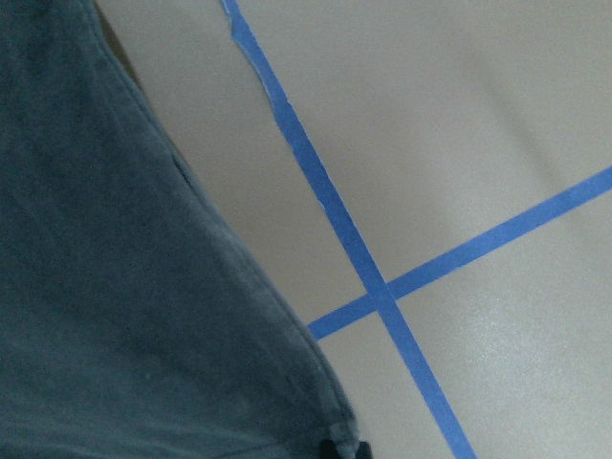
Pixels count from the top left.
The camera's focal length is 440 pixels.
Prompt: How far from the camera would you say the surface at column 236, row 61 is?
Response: About 20.6 cm

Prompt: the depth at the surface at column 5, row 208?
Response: About 20.8 cm

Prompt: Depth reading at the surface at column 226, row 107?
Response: About 20.9 cm

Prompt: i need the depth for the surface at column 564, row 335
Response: About 22.0 cm

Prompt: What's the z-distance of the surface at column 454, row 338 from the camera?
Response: About 22.1 cm

